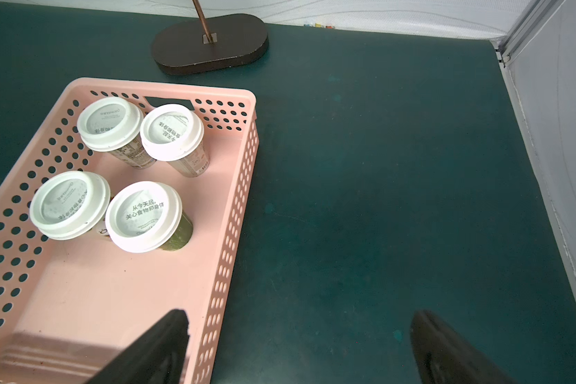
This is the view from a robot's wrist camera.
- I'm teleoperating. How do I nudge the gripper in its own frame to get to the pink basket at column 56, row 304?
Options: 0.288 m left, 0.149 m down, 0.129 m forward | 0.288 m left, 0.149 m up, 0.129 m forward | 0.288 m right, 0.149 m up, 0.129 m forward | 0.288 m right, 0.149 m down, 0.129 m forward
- 0.288 m left, 0.149 m down, 0.129 m forward
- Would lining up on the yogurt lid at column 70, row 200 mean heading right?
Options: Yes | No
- No
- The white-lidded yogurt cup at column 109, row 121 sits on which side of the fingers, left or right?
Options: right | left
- left
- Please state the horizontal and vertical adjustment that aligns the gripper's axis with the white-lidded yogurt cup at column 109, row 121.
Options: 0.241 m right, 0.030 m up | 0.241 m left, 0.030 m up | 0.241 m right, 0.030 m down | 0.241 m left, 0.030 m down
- 0.241 m left, 0.030 m up
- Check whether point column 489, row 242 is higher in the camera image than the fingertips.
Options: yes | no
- yes
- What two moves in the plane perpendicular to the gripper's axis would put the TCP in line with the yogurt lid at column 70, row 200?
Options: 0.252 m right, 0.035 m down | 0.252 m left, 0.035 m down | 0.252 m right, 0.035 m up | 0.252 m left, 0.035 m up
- 0.252 m left, 0.035 m down
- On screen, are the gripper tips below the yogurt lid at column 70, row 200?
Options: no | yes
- yes
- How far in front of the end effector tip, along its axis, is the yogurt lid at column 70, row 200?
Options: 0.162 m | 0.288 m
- 0.162 m
